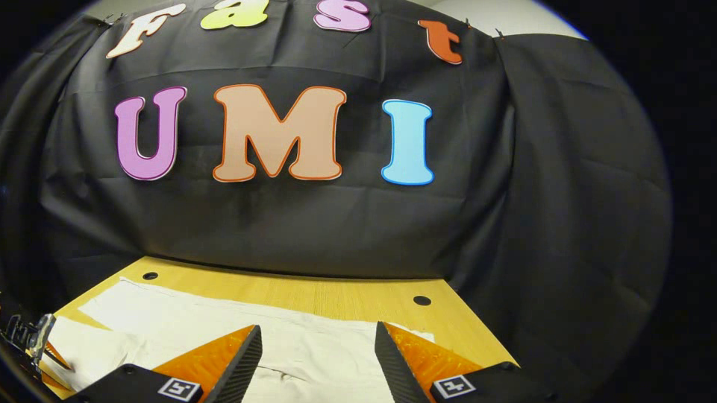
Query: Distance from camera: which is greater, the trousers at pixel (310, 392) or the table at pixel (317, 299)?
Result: the table
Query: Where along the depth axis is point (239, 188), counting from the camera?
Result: 57.5 cm
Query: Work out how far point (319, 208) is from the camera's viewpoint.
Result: 62.8 cm
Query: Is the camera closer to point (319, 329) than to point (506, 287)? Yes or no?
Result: yes
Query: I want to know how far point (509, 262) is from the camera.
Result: 68.7 cm
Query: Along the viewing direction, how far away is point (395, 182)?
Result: 65.8 cm
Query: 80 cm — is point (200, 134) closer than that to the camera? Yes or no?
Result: yes
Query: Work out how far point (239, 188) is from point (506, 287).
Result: 93.5 cm
